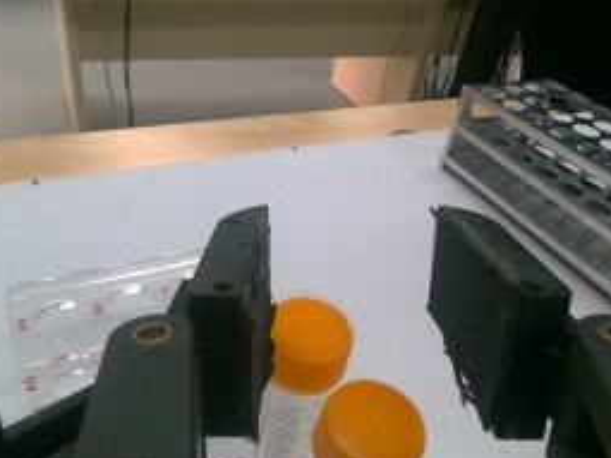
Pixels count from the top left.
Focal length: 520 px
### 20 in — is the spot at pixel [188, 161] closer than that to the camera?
yes

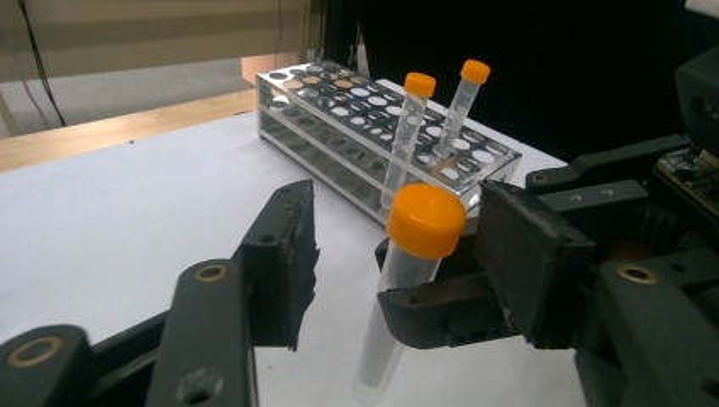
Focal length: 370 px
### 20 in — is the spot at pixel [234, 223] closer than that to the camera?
yes

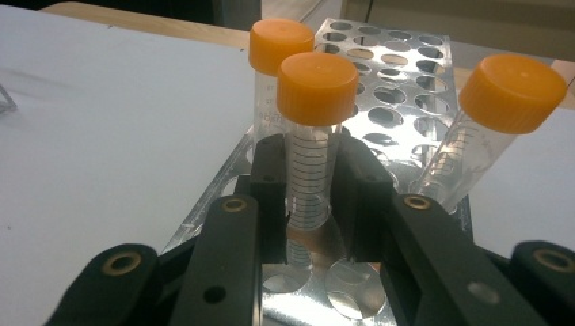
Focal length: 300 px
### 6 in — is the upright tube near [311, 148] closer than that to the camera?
yes

